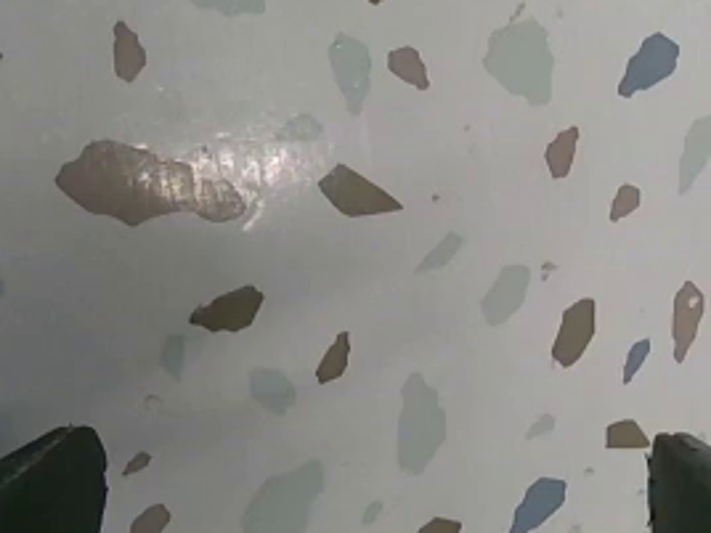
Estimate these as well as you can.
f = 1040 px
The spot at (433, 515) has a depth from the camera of 21.8 centimeters.
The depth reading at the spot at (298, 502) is 19.7 centimeters.
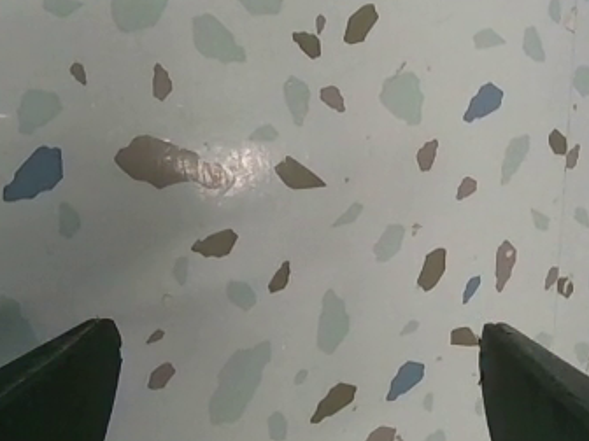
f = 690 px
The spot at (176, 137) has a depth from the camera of 17.6 centimeters.
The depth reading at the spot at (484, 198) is 24.6 centimeters.
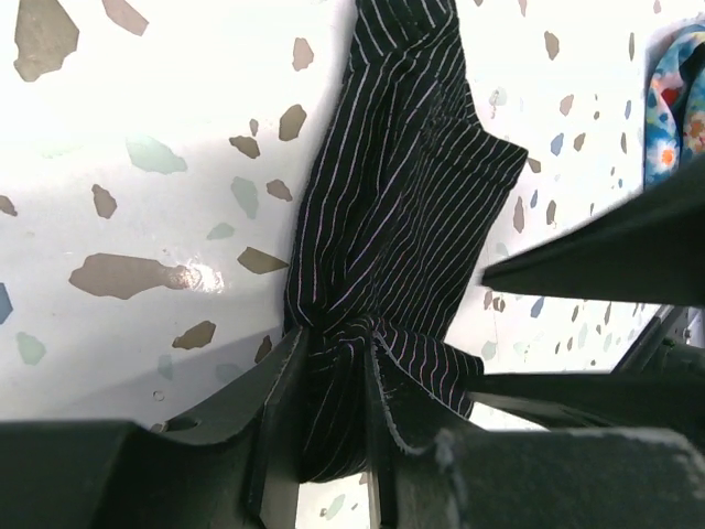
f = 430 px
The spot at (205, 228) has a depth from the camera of 12.9 centimeters.
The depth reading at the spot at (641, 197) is 13.4 centimeters.
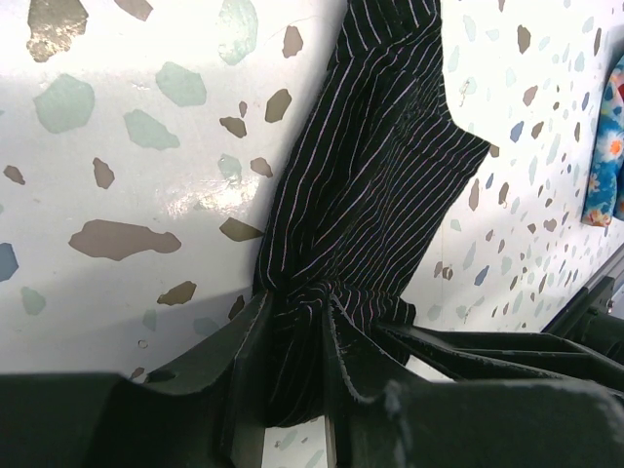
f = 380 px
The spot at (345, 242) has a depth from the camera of 15.8 centimeters.
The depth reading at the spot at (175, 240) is 12.6 centimeters.
